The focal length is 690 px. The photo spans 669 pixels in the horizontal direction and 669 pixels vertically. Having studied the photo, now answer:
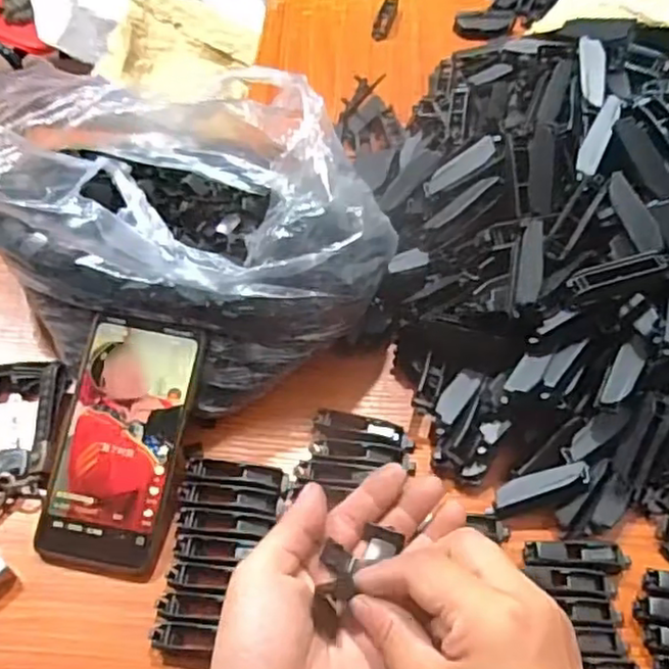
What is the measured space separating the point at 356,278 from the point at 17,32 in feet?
3.76

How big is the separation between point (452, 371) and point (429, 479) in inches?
7.59

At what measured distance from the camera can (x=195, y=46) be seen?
140.6 centimetres

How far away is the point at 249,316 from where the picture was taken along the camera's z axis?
47.1cm

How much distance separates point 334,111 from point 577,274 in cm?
35.5

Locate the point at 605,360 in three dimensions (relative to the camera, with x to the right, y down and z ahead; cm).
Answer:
(19.8, 1.9, 50.0)

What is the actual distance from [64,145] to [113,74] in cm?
84.6

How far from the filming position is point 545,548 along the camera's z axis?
456 millimetres

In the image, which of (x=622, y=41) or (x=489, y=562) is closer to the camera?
(x=489, y=562)

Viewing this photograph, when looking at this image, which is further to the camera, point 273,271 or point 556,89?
point 556,89

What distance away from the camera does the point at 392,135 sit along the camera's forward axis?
0.69 metres

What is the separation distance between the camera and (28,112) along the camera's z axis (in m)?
0.54

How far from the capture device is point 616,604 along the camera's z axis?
0.45m

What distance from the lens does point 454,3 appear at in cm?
88.5

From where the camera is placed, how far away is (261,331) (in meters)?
0.49

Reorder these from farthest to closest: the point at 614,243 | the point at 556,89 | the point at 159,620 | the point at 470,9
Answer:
the point at 470,9 → the point at 556,89 → the point at 614,243 → the point at 159,620

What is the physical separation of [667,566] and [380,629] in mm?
289

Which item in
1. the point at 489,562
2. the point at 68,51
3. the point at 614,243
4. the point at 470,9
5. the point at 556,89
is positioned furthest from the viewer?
the point at 68,51

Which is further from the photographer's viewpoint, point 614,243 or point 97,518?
point 614,243

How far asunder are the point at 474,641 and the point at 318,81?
652 millimetres

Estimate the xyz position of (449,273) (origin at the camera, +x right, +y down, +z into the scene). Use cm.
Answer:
(8.9, -4.7, 53.4)

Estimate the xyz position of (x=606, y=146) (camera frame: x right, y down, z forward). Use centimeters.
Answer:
(20.0, -13.8, 51.3)

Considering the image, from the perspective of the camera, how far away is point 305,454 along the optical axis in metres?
0.50
